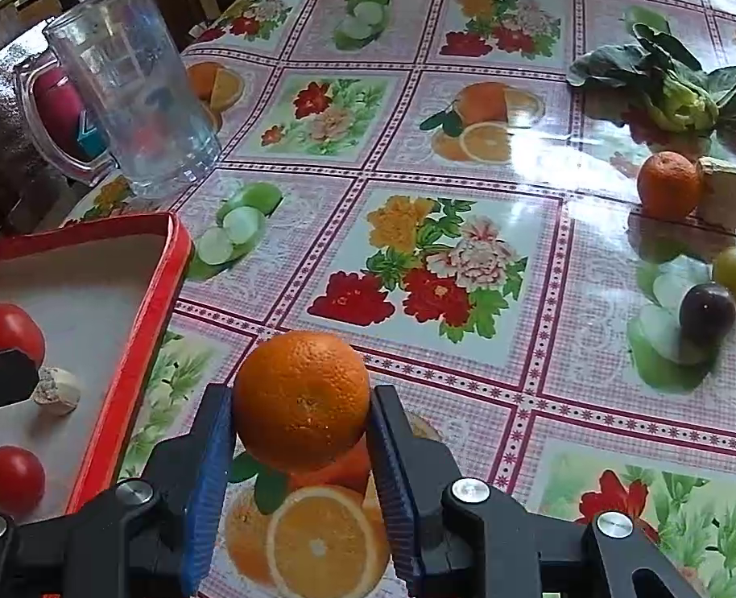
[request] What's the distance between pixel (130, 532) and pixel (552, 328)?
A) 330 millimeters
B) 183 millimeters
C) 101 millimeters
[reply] B)
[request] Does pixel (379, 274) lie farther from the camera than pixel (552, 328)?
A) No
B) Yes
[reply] B)
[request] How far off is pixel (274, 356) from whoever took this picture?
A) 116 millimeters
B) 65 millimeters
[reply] A)
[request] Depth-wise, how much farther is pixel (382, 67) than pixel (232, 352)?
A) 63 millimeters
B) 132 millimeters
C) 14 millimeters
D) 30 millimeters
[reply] B)
